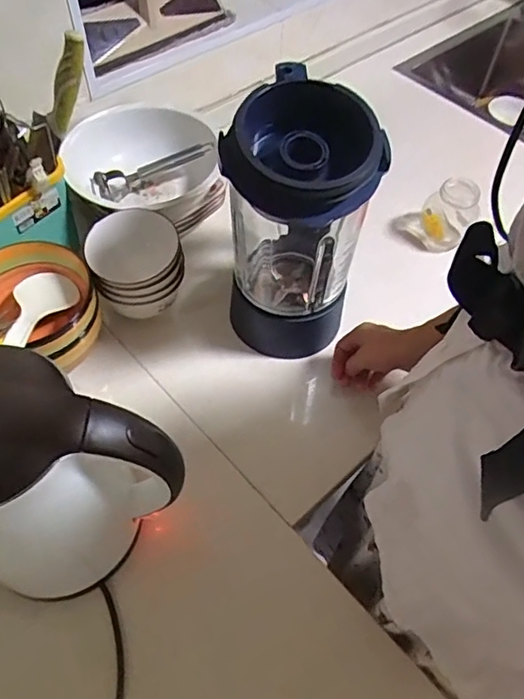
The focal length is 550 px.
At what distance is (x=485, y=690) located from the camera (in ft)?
1.374

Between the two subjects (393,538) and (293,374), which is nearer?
(393,538)

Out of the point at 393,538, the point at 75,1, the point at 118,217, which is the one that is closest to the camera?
the point at 393,538

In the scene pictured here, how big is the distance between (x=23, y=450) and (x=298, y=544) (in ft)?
1.072

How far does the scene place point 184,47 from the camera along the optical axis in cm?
84.6

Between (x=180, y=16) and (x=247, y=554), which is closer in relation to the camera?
(x=247, y=554)

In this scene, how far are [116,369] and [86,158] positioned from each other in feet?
1.038

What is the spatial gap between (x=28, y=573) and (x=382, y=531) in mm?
315

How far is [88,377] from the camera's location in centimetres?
67.0

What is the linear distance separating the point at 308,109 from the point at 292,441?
36.1cm

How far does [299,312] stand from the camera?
2.120ft

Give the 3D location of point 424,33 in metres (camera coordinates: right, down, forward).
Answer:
(0.341, -0.664, 1.149)

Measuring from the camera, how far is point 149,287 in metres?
0.661

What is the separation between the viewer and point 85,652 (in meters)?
0.511

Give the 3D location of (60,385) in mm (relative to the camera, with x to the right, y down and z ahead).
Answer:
(-149, 27, 404)

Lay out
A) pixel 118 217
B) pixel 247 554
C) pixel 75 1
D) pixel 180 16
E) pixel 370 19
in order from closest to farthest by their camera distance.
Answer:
pixel 247 554 < pixel 118 217 < pixel 75 1 < pixel 180 16 < pixel 370 19

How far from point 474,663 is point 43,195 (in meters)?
0.667

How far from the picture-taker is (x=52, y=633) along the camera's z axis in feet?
1.685

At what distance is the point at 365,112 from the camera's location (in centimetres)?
52.0

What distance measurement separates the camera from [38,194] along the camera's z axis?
67.3 centimetres

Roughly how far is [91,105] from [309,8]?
1.482 ft

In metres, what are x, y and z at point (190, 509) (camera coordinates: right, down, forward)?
(-0.078, 0.175, 0.599)

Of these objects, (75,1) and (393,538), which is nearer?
(393,538)
